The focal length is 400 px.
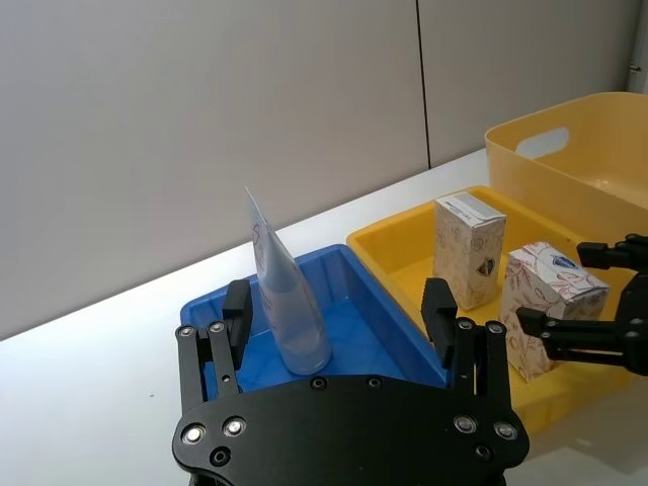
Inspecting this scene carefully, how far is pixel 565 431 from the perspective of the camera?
0.291m

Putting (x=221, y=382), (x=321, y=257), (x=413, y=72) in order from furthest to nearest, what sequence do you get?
1. (x=413, y=72)
2. (x=321, y=257)
3. (x=221, y=382)

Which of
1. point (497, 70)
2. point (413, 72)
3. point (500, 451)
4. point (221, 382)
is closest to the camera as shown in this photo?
point (500, 451)

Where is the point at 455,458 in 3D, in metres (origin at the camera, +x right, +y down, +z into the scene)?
(0.034, 0.055, 0.102)

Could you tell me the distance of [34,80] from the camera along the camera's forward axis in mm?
392

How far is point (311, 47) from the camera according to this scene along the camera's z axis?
504 millimetres

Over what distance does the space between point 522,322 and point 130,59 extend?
0.445m

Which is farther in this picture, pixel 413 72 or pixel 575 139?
pixel 413 72

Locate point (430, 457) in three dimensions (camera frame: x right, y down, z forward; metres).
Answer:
(0.028, 0.055, 0.102)

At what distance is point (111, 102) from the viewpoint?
43.1 centimetres

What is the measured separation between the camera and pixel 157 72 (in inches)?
17.24

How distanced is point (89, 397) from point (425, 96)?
0.588 metres

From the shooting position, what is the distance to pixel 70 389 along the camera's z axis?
396mm

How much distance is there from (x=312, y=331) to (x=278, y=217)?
29.0 cm

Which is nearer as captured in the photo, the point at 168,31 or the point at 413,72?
the point at 168,31

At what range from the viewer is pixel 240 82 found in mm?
484

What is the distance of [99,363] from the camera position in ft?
1.379

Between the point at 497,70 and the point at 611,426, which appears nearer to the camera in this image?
the point at 611,426

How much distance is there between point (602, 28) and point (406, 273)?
24.27 inches

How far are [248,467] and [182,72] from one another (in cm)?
45.2

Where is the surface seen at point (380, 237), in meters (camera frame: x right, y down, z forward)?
(0.062, -0.007, 0.433)

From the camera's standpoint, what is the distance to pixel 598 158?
0.522 meters

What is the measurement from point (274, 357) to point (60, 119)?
336 mm
